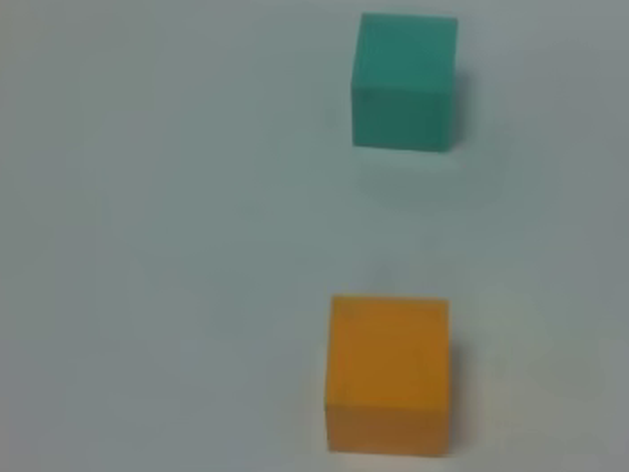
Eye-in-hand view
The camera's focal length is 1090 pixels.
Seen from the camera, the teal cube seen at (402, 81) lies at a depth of 0.430 m.
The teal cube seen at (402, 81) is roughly 0.041 m across.
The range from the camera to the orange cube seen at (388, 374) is 0.354 m.
